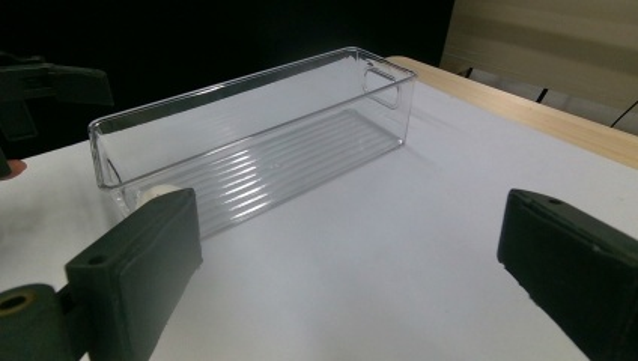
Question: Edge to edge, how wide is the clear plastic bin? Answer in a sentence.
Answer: The real-world width of the clear plastic bin is close to 12 centimetres.

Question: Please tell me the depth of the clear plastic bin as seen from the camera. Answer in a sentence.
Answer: The clear plastic bin lies at roughly 22 centimetres from the camera.

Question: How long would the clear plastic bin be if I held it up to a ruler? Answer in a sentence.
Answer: Lengthwise, the clear plastic bin comes in at around 25 centimetres.

